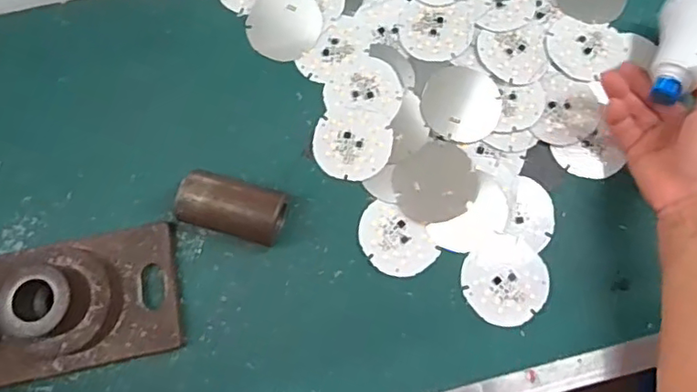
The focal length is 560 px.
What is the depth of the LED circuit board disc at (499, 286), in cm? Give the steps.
Edge pixels: (505, 233), (505, 327)
Actual size ~ 6.7 cm
Apparent size = 327 - 233 = 94 px
Depth = focal length * actual size / apparent size = 560 * 6.7 / 94 = 39.9 cm
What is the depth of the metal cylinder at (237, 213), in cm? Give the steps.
Edge pixels: (177, 191), (283, 222)
Actual size ~ 7.8 cm
Apparent size = sqrt((283 - 177)**2 + (222 - 191)**2) = 110 px
Depth = focal length * actual size / apparent size = 560 * 7.8 / 110 = 39.7 cm
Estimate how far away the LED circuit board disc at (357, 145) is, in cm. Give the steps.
Edge pixels: (311, 144), (393, 144)
Actual size ~ 6.2 cm
Apparent size = 393 - 311 = 82 px
Depth = focal length * actual size / apparent size = 560 * 6.2 / 82 = 42.3 cm
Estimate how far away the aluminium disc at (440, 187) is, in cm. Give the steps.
Edge pixels: (392, 182), (479, 182)
Actual size ~ 6.5 cm
Apparent size = 479 - 392 = 87 px
Depth = focal length * actual size / apparent size = 560 * 6.5 / 87 = 41.8 cm
